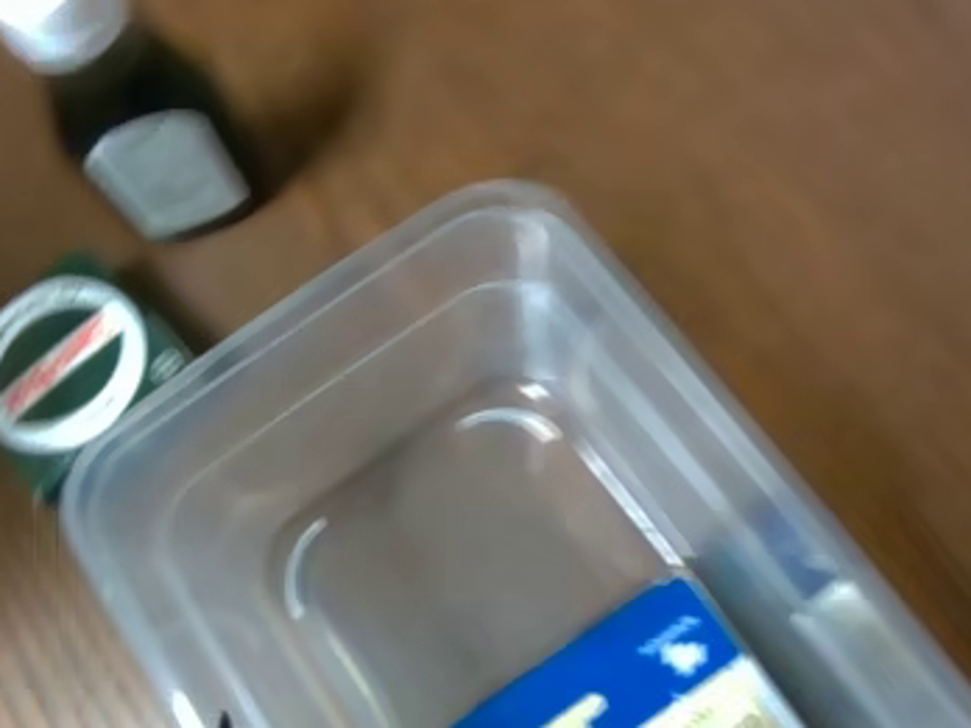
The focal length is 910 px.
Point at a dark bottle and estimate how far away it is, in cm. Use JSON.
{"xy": [157, 146], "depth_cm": 26.6}
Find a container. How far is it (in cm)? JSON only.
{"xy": [456, 450], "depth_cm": 29.5}
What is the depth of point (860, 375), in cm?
29.0
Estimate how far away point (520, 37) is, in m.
0.329
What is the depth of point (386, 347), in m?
0.235
